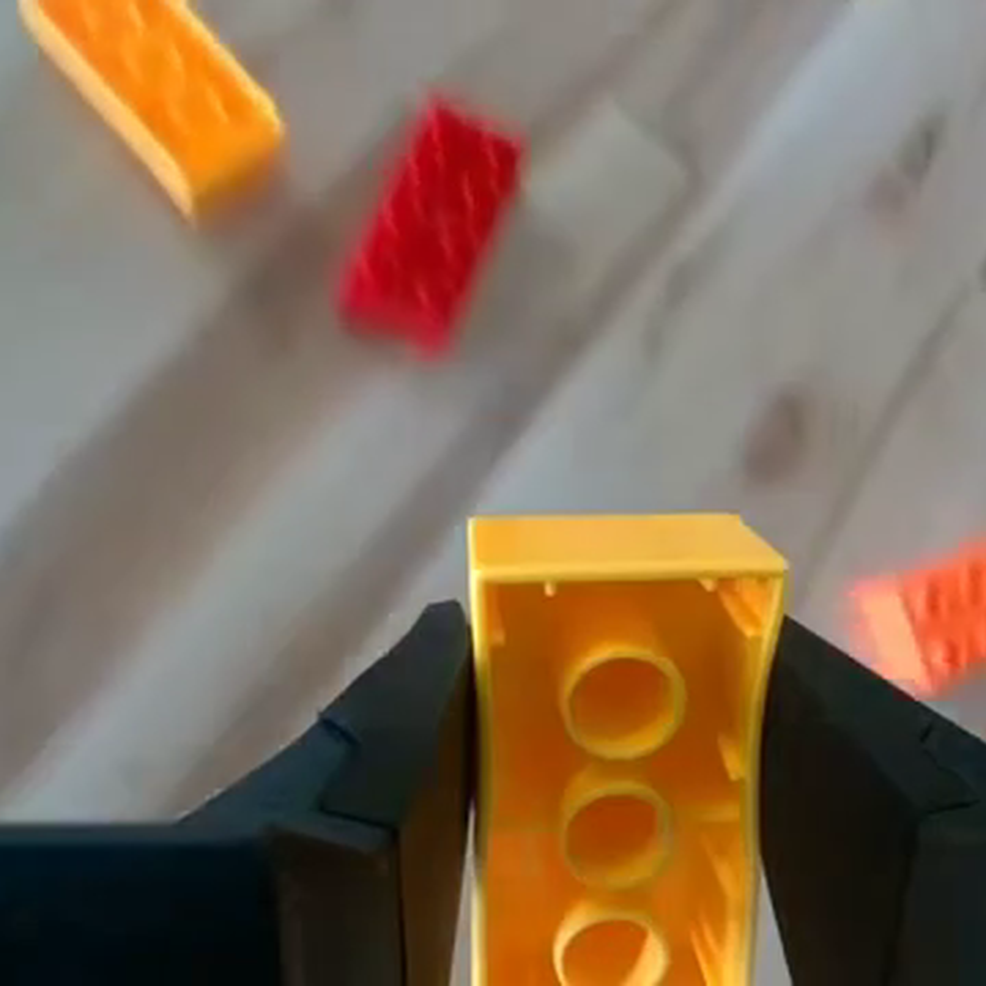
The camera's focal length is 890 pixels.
Grasp planning: width of the red block seen at <456, 179>? Answer: 30 mm
How long would the red block seen at <456, 179> be if I held it up to a ruler? Answer: 65 mm
What's the distance from my viewpoint to the red block seen at <456, 179>? Answer: 241 mm
Need to know the nearer one: the yellow-orange block seen at <625, 603> or the orange-red block seen at <949, 614>. Answer: The yellow-orange block
